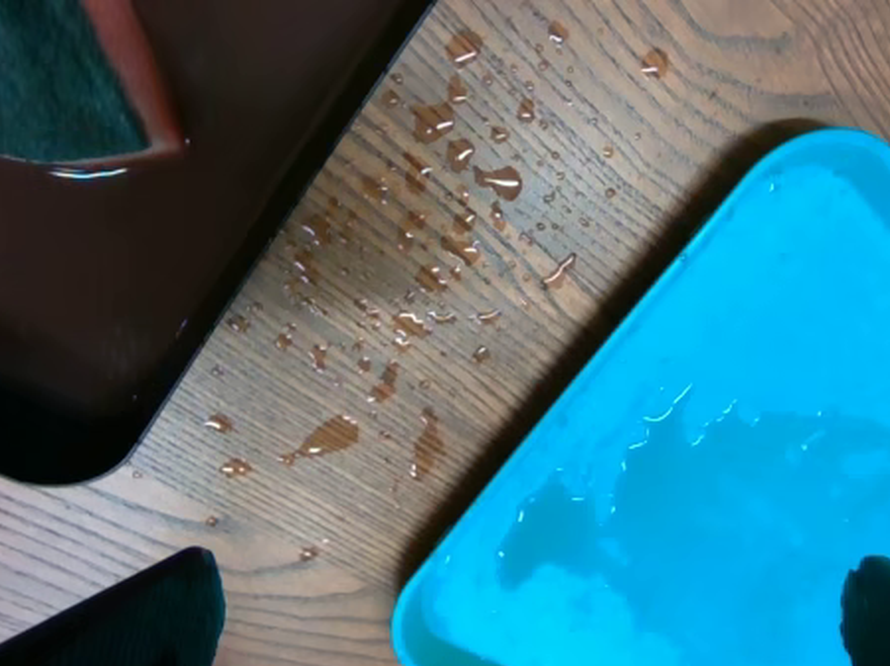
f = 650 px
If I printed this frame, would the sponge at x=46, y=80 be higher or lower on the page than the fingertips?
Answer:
higher
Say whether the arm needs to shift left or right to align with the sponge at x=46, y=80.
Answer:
left
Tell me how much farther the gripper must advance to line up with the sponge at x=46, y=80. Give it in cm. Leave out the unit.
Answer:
10.7
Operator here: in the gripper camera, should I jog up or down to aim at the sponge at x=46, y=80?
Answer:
up
